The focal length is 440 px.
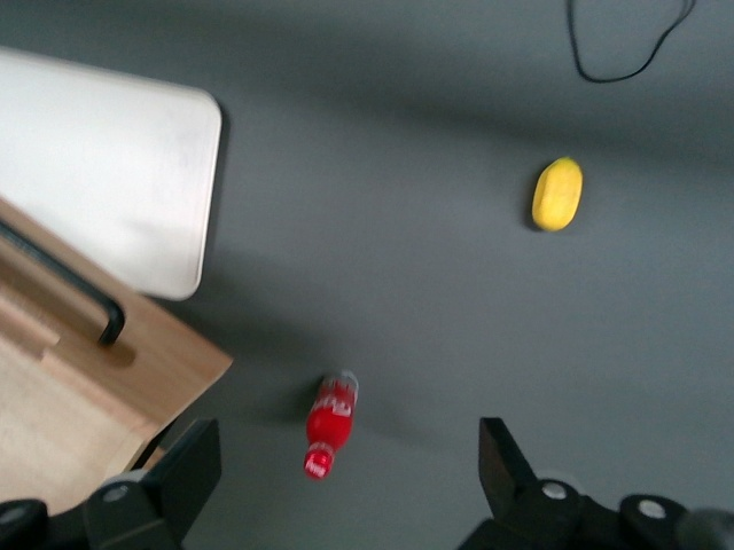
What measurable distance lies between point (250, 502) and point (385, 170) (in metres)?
0.525

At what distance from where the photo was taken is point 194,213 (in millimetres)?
578

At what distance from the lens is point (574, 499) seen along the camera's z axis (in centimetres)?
9.3

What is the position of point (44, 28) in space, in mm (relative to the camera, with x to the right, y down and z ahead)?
(-404, -305, 540)

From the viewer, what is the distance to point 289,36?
535mm

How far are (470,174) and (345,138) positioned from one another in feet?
0.541

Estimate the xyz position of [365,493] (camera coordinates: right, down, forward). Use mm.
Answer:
(-10, 322, 649)

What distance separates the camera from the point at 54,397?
0.300 metres

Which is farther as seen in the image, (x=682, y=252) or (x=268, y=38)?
(x=682, y=252)

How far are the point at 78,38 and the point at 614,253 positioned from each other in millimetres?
730

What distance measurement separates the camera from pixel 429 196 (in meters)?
0.567

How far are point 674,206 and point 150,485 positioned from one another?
651mm

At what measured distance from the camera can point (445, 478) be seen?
64.1 cm

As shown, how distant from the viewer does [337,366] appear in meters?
0.614

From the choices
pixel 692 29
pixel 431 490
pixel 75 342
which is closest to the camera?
pixel 75 342

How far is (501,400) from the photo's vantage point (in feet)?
2.023

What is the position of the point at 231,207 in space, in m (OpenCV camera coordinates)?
(-0.184, -0.089, 0.577)

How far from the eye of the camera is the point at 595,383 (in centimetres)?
60.9

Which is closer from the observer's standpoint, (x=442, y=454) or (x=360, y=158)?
(x=360, y=158)

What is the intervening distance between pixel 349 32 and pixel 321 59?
0.149 ft

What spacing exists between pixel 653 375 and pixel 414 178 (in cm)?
42.6

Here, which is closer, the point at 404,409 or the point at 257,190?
the point at 257,190

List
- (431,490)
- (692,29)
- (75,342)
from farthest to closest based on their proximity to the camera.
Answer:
(431,490)
(692,29)
(75,342)
